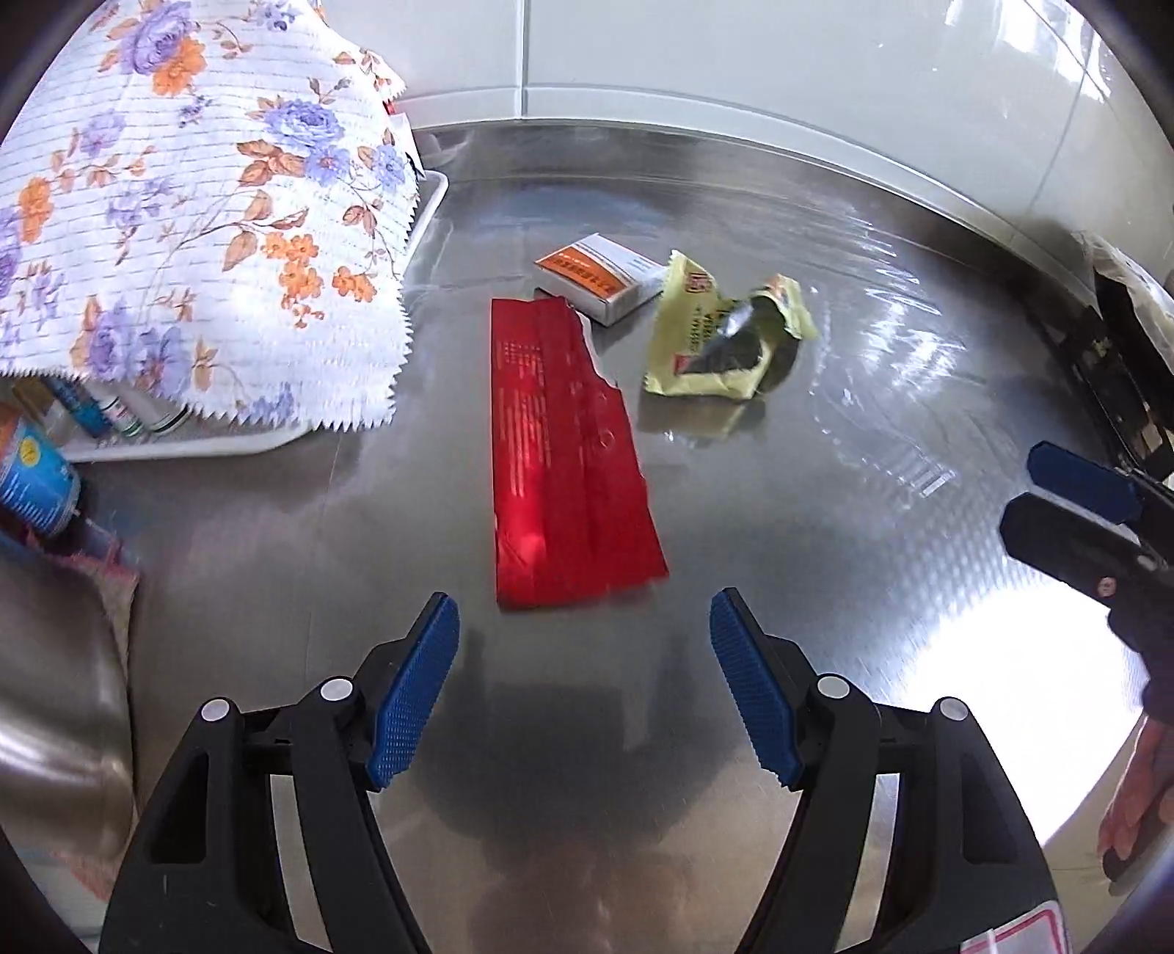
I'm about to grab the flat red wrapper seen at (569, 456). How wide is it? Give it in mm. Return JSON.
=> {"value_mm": 51}
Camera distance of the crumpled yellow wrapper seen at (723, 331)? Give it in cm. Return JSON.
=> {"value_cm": 16.4}
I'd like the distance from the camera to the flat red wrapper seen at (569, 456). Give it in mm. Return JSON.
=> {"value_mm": 157}
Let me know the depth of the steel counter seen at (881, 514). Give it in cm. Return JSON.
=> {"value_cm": 16.7}
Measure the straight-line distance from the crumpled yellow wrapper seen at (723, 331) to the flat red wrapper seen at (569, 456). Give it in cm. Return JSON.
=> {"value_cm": 7.8}
